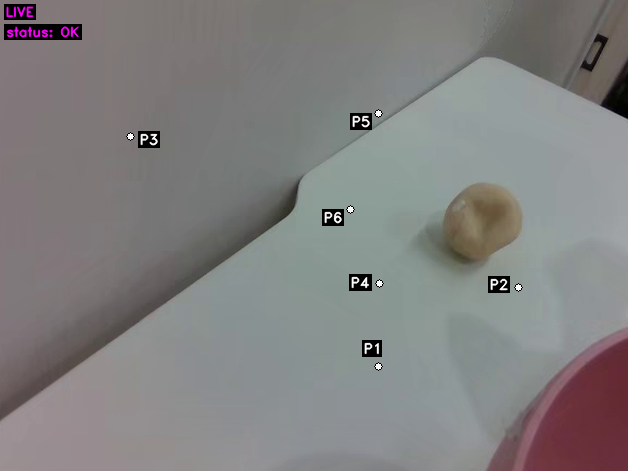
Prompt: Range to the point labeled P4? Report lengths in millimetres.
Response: ~491 mm

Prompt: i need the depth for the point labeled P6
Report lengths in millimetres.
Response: ~549 mm

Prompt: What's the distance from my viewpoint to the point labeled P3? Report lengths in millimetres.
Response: ~365 mm

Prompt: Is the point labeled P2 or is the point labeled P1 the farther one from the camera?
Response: the point labeled P2

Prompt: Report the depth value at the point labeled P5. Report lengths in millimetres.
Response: ~642 mm

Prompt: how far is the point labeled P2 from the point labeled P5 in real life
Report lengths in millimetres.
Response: ~223 mm

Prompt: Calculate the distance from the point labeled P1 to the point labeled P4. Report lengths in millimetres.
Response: ~77 mm

